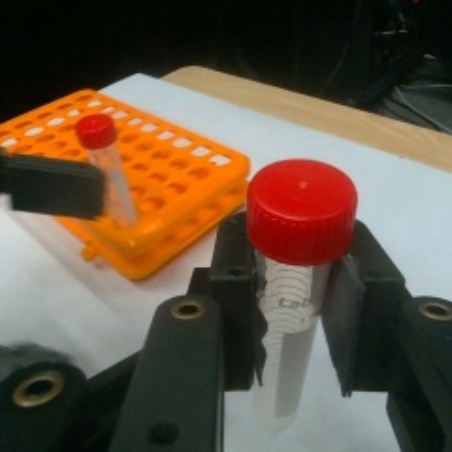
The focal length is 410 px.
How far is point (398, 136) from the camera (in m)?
0.44
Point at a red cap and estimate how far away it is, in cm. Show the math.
Location: (302, 193)
Opposite edges: (247, 212), (355, 212)
Size in the image = 355 - 247 = 108 px
Actual size ≈ 2.0 cm
Depth = focal length · actual size / size in the image = 410 · 2.0 / 108 = 7.6 cm
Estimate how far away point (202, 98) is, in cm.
50.5
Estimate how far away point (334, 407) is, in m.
0.22
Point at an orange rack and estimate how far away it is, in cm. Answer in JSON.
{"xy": [185, 172], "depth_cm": 30.5}
